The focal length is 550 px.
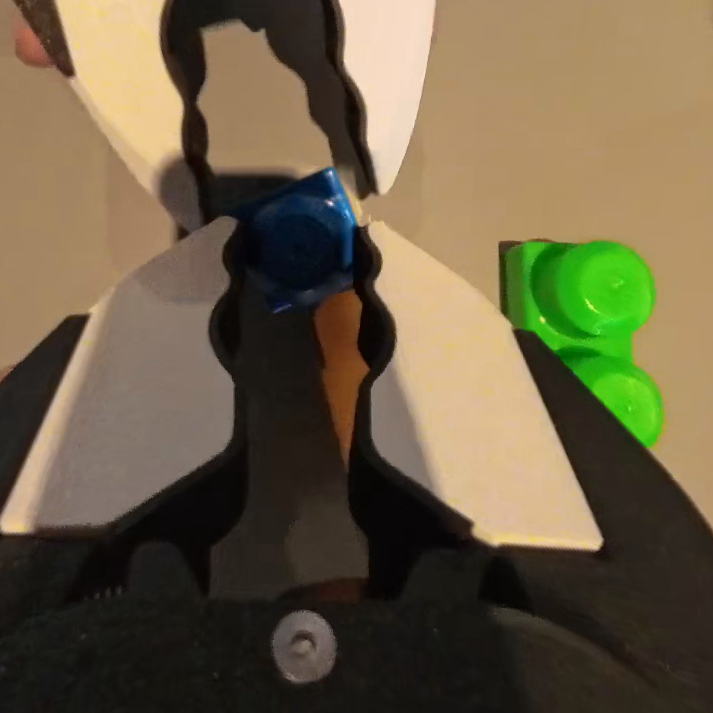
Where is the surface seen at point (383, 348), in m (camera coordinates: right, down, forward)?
(0.004, -0.002, 0.093)

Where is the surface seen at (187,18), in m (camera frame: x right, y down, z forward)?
(-0.062, -0.126, 0.180)

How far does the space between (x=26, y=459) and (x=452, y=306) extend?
0.07 m

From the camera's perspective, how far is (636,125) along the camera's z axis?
19.3cm

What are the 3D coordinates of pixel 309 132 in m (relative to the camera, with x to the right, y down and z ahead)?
(-0.017, -0.081, 0.185)

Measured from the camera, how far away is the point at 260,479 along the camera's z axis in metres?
0.19

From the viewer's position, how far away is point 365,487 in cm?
7.8

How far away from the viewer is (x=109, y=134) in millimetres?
124

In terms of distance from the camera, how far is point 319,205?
124 millimetres

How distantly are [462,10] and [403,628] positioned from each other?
203 millimetres

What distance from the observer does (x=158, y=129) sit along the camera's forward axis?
123 millimetres

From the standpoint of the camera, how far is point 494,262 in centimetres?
19.1

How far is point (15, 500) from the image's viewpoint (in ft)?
0.21

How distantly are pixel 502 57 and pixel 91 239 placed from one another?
6.33 inches

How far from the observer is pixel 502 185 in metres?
0.19
